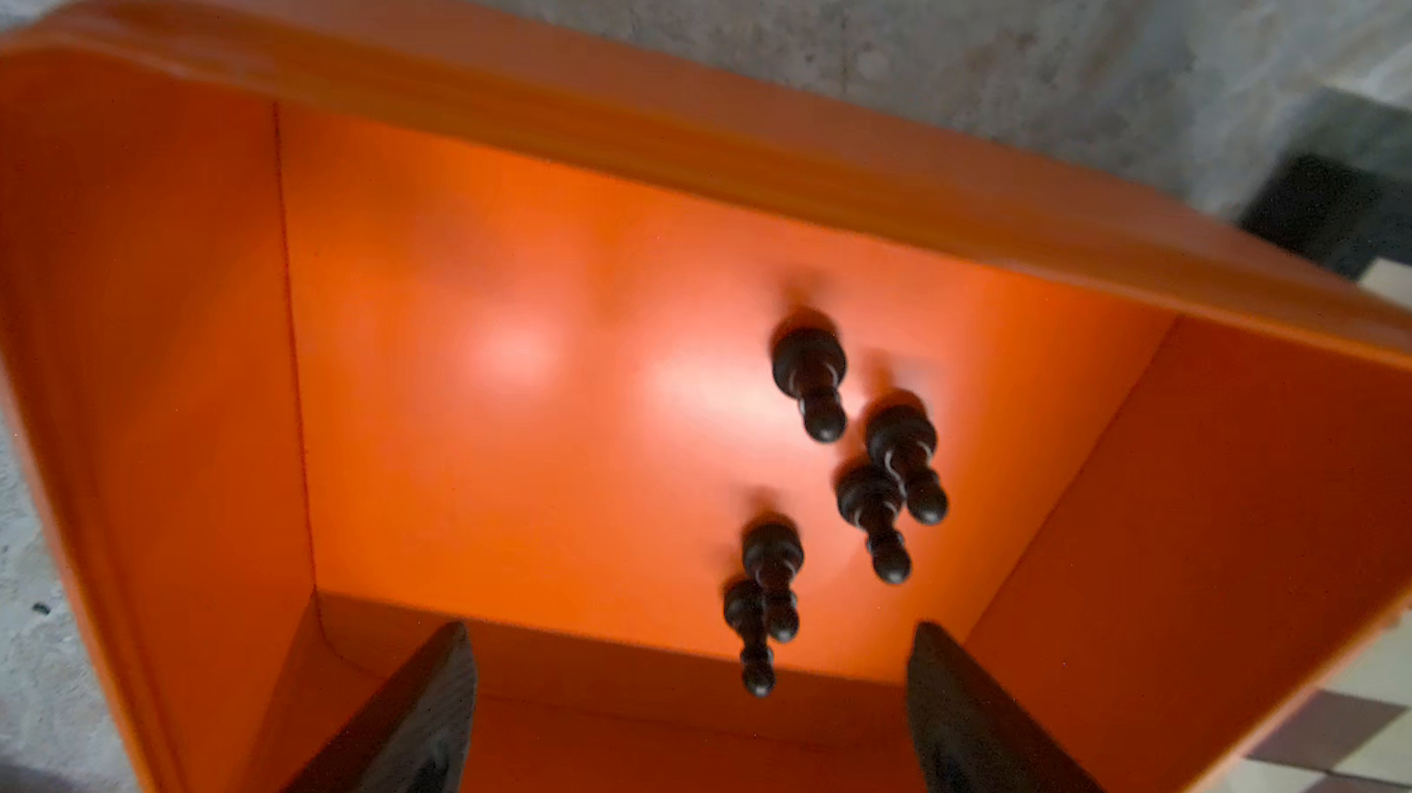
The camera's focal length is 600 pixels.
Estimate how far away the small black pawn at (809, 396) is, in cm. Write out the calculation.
Actual span ≈ 2.2 cm
Edge pixels: (809, 327), (810, 435)
Span in pixels = sqrt((810 - 809)^2 + (435 - 327)^2) = 108 px
Depth = focal length * actual span / span in pixels = 600 * 2.2 / 108 = 12.2 cm
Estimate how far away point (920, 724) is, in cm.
8.9
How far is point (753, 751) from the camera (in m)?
0.189
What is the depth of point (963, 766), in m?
0.076
